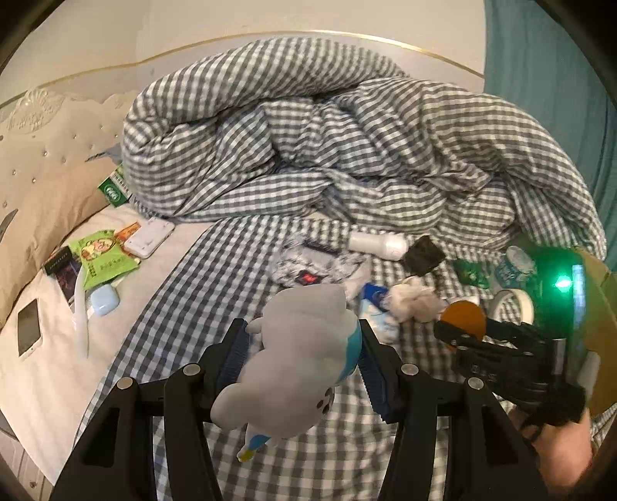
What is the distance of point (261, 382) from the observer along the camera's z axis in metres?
0.072

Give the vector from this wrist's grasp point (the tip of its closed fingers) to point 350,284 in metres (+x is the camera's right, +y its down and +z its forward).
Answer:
(0.064, -0.008, 0.168)

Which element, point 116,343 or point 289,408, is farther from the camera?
point 116,343

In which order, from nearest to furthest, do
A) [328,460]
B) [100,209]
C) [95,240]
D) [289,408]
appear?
[289,408] → [328,460] → [95,240] → [100,209]

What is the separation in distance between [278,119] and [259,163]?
0.098m

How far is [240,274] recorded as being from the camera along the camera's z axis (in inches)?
13.59

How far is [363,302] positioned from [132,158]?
397mm

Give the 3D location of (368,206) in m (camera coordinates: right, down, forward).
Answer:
(0.126, -0.106, 0.418)

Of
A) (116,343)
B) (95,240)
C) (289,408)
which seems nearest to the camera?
(289,408)

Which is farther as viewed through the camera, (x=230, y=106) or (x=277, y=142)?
(x=277, y=142)

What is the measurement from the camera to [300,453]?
167 mm

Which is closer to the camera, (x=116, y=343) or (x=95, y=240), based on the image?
(x=116, y=343)

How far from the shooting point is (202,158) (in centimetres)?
37.3

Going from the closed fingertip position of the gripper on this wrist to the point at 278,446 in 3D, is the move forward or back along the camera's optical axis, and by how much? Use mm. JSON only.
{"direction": "forward", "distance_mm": 42}

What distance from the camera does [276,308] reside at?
0.324 ft

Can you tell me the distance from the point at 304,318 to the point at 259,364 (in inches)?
0.97

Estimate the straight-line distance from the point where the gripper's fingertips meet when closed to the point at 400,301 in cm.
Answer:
16.8

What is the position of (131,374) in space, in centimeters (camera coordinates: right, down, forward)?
(-19.3, 12.7, 20.1)

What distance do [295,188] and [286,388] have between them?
395mm

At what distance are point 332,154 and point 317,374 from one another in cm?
42.2

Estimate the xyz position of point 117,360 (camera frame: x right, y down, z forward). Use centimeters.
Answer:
(-21.8, 11.5, 20.5)

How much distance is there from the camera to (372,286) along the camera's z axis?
0.300 metres

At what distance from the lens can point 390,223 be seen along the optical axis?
0.429m

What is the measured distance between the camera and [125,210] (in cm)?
49.4

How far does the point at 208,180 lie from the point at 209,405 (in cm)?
42.6

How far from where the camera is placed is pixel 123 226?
0.437 metres

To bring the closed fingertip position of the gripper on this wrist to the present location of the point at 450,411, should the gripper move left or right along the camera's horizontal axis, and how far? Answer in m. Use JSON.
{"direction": "right", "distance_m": 0.051}
